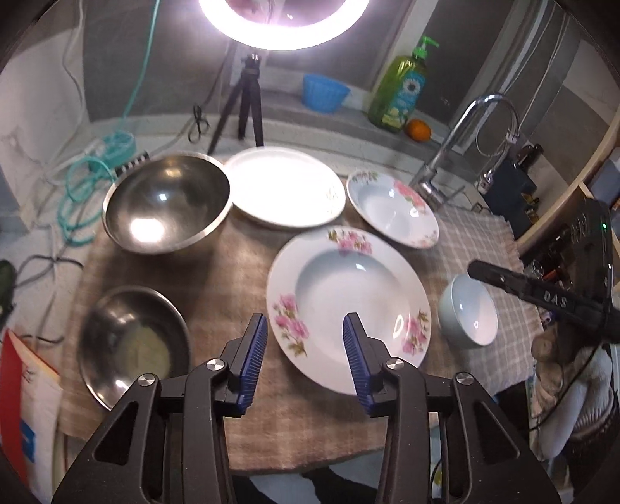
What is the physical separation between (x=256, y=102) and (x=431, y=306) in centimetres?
43.7

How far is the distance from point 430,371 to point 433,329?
0.063 meters

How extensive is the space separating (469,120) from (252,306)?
1.603 feet

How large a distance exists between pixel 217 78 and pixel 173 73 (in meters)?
0.103

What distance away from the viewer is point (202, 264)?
0.254 metres

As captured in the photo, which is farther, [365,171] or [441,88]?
[441,88]

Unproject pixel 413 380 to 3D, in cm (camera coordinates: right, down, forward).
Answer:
(3.5, 4.0, 6.3)

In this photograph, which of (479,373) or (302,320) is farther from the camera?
(479,373)

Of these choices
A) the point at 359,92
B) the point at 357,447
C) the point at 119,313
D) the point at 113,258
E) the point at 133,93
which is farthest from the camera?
the point at 359,92

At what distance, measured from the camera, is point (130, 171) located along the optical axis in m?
0.208

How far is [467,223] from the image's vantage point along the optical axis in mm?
497

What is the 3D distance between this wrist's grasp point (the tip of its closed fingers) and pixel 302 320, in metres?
0.112

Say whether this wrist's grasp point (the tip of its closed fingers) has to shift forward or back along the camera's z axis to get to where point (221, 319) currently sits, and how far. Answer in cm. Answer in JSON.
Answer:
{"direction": "forward", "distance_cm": 9.7}

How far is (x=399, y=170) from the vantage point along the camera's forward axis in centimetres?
59.1

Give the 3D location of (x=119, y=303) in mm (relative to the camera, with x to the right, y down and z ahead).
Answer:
(-162, 40, 157)

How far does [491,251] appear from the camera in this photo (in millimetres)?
464

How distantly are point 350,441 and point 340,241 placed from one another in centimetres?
23.8

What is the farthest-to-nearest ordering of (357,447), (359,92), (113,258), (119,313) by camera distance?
(359,92) > (113,258) > (357,447) > (119,313)

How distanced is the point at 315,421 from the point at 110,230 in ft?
0.895

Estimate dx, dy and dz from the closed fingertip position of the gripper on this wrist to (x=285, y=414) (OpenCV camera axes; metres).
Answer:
(-0.019, 0.116, 0.062)

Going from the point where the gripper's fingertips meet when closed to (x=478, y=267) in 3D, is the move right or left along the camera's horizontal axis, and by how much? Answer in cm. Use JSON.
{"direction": "right", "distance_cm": 15.9}

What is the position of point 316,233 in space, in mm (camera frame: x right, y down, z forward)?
(14, -29, 293)

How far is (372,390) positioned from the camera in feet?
0.226

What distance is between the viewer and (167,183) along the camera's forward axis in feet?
0.791

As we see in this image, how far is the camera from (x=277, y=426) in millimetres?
183

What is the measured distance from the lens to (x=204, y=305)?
0.231 m

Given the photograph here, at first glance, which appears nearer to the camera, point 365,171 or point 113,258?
point 113,258
